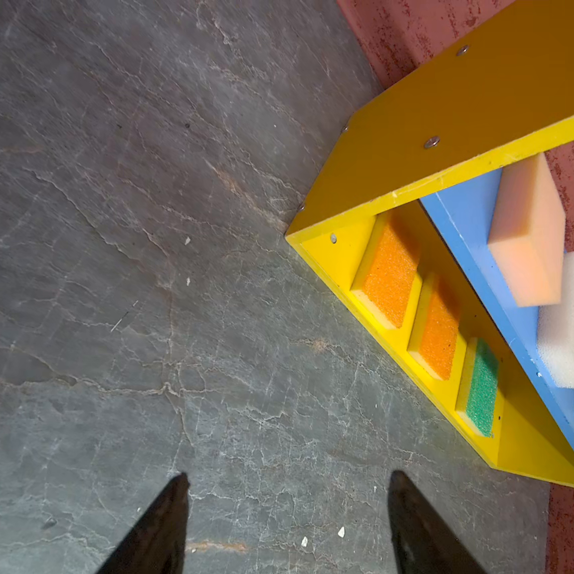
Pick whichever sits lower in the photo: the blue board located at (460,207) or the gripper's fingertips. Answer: The gripper's fingertips
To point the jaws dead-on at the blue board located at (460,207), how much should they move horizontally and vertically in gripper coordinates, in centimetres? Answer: Right by 12.5 centimetres; up by 3.4 centimetres
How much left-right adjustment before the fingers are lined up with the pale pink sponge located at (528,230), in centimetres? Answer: Right by 17.5 centimetres
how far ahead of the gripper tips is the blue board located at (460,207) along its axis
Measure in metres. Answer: 0.178 metres
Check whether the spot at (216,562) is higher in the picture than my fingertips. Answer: No
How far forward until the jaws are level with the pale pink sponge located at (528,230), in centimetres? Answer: 17.4 centimetres
